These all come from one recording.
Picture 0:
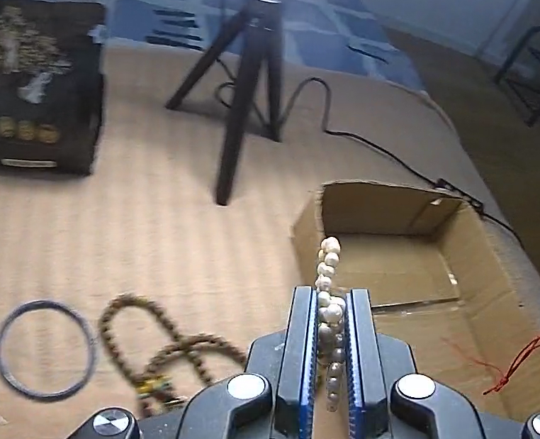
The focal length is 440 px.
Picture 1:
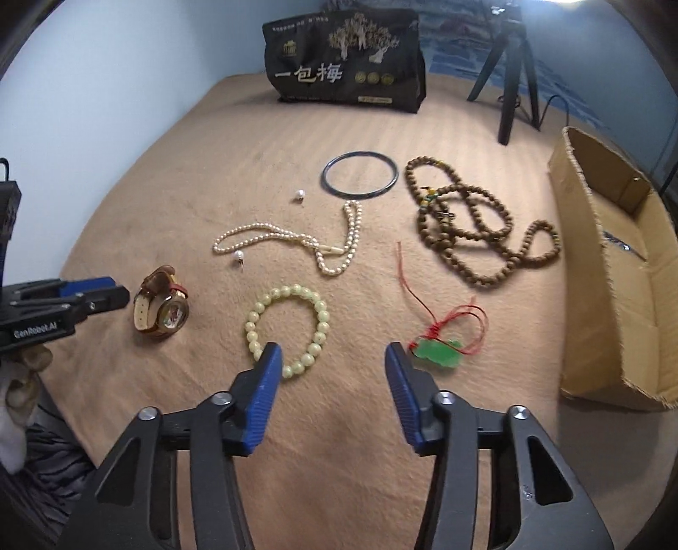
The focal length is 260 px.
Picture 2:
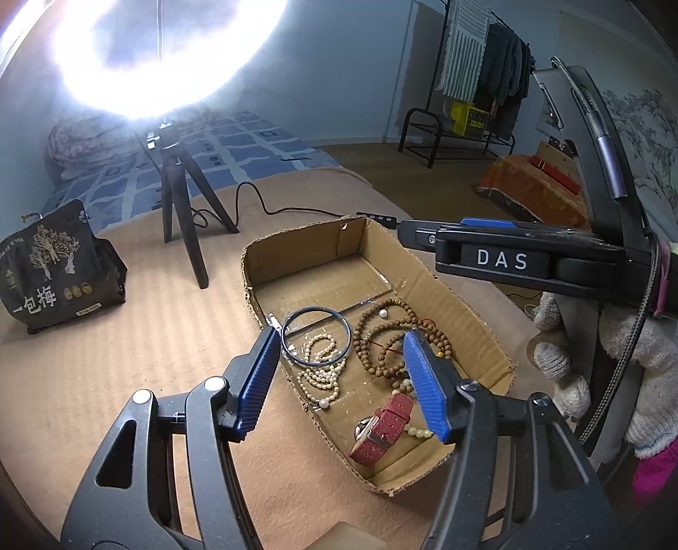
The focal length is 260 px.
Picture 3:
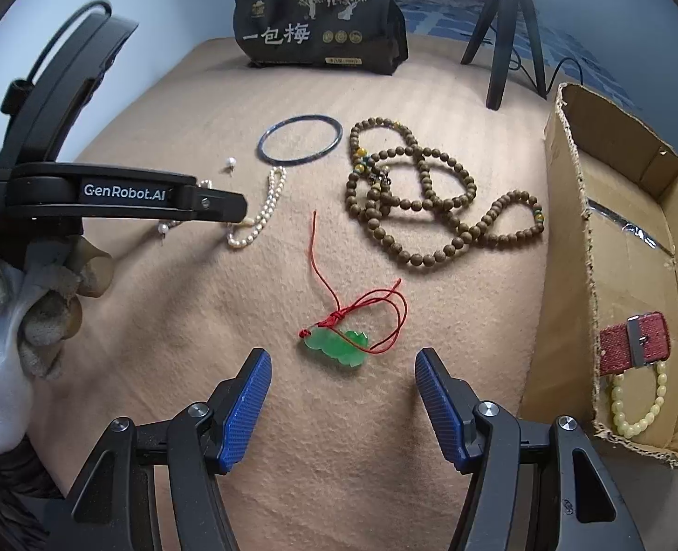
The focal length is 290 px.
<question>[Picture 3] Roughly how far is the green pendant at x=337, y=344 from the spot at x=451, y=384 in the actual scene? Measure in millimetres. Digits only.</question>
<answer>60</answer>
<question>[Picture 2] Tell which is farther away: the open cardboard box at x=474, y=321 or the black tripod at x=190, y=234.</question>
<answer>black tripod</answer>
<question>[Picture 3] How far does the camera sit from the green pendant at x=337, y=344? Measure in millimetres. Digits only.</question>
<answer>133</answer>
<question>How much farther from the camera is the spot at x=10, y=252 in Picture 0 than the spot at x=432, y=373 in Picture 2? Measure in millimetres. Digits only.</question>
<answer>202</answer>
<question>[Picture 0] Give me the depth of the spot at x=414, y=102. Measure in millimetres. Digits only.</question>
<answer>635</answer>
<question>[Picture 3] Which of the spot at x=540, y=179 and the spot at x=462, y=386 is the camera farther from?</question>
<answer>spot at x=540, y=179</answer>
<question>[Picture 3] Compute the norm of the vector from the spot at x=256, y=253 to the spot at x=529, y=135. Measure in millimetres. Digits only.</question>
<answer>257</answer>
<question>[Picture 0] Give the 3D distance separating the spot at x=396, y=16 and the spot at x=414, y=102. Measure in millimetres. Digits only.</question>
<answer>1340</answer>
